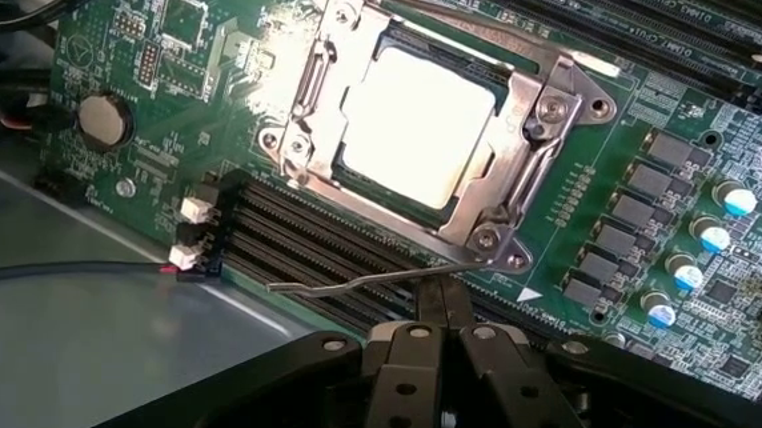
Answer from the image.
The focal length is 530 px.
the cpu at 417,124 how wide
4cm.
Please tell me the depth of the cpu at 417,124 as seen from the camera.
16cm.
